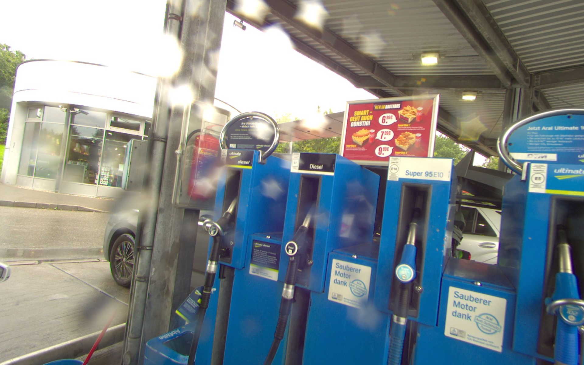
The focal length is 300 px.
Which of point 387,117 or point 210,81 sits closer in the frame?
point 387,117

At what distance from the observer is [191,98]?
6.58 feet

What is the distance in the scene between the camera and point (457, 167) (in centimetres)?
110

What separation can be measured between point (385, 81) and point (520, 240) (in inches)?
36.1

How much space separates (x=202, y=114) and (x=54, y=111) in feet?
55.2

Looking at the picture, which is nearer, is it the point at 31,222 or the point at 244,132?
the point at 244,132

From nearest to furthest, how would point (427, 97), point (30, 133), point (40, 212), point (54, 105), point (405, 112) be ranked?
point (405, 112) < point (427, 97) < point (40, 212) < point (54, 105) < point (30, 133)

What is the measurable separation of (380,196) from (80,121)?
62.0ft

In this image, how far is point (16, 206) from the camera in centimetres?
874

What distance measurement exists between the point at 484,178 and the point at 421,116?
4.13ft

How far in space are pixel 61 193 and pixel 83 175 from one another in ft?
3.68

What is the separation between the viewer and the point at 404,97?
1323 mm

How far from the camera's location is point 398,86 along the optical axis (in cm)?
133

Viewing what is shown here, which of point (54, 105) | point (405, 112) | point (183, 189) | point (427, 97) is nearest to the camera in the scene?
point (405, 112)

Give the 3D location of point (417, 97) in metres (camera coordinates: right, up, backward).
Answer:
(0.50, 0.36, -1.20)

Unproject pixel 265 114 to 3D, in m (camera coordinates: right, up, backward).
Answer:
(-0.13, 0.35, -1.43)

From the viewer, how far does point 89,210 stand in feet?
32.0

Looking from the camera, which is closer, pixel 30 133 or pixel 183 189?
pixel 183 189

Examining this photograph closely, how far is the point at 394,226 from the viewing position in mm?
2251

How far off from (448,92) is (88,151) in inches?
831

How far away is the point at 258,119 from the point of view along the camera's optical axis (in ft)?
4.84

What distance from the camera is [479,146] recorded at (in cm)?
1600

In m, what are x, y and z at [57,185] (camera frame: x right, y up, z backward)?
(-10.00, 0.19, -12.70)
